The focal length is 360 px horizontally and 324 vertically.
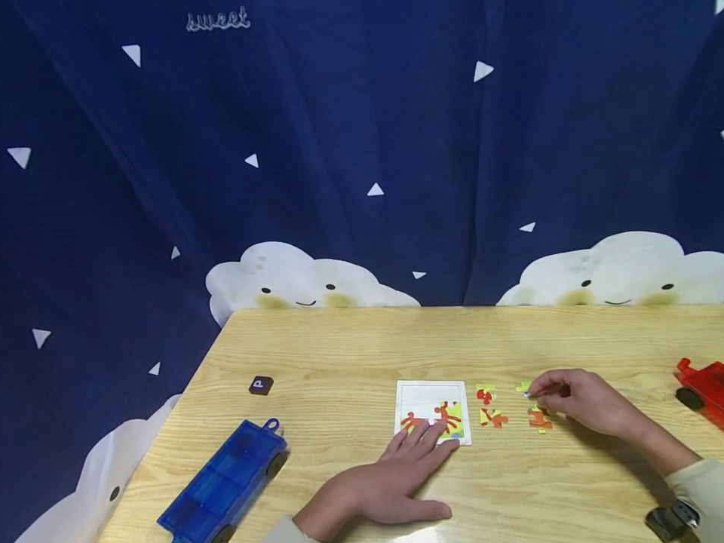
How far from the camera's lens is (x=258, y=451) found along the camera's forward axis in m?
0.490

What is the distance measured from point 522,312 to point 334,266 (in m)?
0.372

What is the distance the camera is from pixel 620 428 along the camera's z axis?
0.399 m

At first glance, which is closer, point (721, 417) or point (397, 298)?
point (721, 417)

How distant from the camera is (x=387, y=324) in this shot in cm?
70.4

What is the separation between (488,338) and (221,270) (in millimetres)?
518

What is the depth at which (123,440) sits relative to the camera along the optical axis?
511 mm

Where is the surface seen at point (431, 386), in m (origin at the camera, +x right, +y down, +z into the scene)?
(0.112, 0.204, 0.572)

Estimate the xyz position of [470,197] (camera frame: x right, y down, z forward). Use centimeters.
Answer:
(15.8, -11.9, 51.2)

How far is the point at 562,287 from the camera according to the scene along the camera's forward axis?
645 mm

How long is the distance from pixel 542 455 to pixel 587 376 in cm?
13.2

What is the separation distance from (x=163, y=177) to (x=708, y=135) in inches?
28.73

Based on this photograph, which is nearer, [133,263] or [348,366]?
[133,263]

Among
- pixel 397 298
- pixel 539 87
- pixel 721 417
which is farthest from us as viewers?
pixel 397 298

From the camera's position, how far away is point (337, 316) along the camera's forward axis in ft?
2.427

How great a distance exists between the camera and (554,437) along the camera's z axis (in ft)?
1.581

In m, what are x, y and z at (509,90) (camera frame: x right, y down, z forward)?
(0.172, -0.234, 0.410)

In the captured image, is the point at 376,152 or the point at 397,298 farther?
the point at 397,298

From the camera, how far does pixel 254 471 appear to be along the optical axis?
18.48 inches

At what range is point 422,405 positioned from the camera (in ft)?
1.794

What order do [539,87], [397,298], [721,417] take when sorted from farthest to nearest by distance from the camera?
1. [397,298]
2. [721,417]
3. [539,87]

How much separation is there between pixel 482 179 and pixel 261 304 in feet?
1.698

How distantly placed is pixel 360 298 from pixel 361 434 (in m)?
0.290
